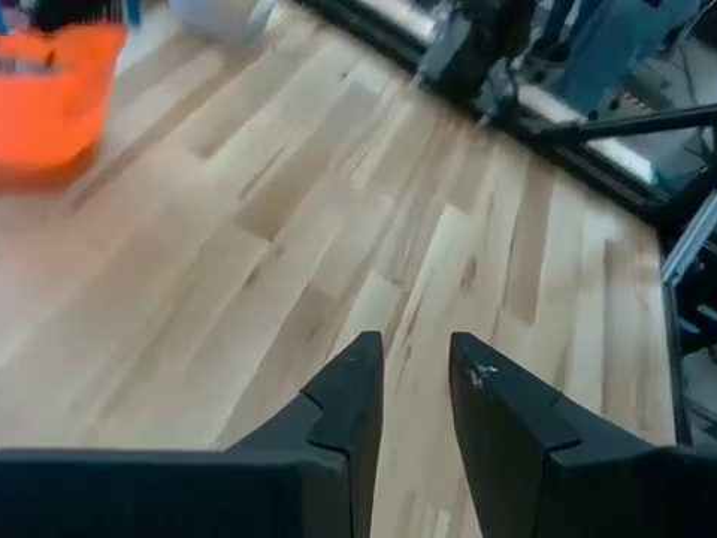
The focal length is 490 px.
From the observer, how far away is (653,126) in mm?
600

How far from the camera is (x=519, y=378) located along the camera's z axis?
0.266 ft

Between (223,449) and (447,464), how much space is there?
16.9cm

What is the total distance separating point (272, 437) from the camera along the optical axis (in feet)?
0.204

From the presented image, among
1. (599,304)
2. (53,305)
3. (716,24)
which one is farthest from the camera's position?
(716,24)

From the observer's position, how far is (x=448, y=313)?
0.457m

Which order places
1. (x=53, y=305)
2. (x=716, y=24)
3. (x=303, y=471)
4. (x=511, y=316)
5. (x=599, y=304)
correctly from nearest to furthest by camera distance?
(x=303, y=471)
(x=53, y=305)
(x=511, y=316)
(x=599, y=304)
(x=716, y=24)

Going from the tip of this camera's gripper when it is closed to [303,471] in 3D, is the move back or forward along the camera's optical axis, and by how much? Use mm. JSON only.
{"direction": "back", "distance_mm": 74}

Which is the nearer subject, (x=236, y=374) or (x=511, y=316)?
(x=236, y=374)

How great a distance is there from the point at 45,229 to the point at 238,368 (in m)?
0.172

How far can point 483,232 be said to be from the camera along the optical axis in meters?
0.541

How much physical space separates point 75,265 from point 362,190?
0.268 metres

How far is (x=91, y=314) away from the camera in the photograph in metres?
0.335

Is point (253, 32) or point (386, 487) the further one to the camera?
point (253, 32)

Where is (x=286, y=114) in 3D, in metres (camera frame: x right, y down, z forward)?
(-0.077, -0.166, 0.523)

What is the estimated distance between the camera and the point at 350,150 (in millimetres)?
530

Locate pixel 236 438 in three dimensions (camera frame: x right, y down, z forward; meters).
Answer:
(-0.081, 0.114, 0.326)

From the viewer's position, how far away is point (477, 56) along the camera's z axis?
62.4 cm

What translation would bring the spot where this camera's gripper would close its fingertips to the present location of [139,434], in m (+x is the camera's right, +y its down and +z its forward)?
(-0.151, 0.083, 0.197)

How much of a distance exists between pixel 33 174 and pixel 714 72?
209.37 inches

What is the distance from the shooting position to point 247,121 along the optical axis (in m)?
0.495

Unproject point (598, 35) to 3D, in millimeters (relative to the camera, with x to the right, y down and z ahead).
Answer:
(1112, -1084, 2192)

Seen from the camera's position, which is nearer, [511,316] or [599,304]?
[511,316]

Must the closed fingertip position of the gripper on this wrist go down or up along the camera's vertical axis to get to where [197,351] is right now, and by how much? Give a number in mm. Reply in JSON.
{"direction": "down", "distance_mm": 39}

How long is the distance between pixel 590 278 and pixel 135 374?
1.625 ft

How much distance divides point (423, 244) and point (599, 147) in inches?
16.22

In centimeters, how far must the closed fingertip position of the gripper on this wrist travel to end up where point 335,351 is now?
28.6
